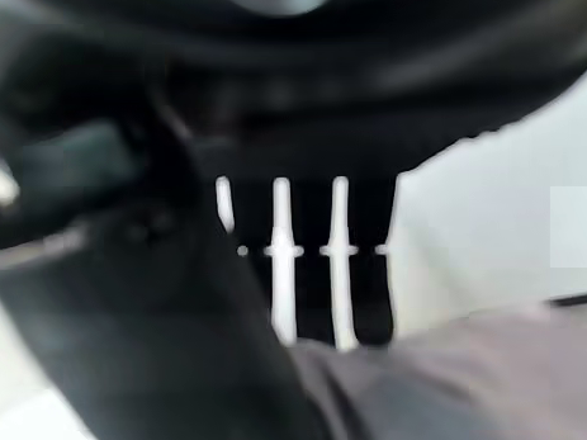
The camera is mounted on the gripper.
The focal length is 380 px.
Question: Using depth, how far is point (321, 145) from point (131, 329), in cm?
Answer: My estimate is 4.6 cm.

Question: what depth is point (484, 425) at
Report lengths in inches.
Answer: Its depth is about 3.2 in.

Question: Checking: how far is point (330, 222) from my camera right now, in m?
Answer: It's about 0.133 m away.

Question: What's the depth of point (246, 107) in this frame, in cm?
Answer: Approximately 6.2 cm.

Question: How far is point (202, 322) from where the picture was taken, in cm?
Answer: It's roughly 6.3 cm from the lens.

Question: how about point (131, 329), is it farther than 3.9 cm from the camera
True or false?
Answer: true

